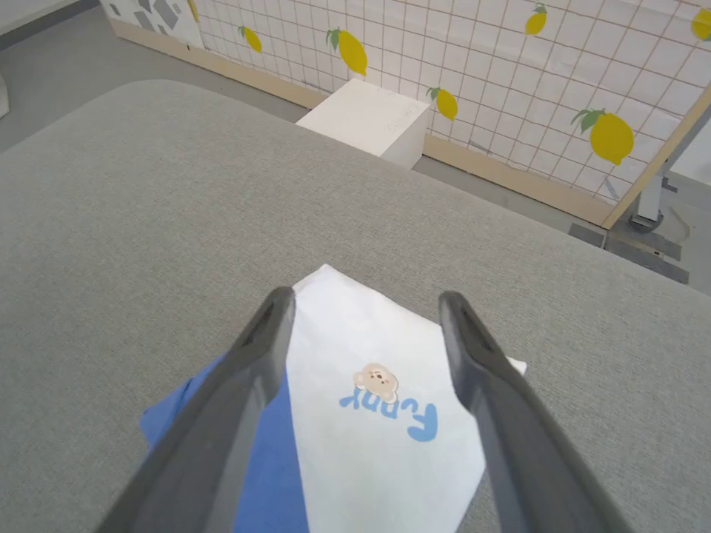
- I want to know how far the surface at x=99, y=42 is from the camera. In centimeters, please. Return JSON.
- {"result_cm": 145.9}
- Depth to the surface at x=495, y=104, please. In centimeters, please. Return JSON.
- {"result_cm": 77.6}
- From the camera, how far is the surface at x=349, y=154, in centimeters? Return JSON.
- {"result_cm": 41.6}
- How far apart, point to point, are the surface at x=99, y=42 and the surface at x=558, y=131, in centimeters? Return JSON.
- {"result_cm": 177.7}
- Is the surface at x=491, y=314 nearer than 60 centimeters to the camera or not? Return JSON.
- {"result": true}
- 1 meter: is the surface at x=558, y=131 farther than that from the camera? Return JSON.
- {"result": false}
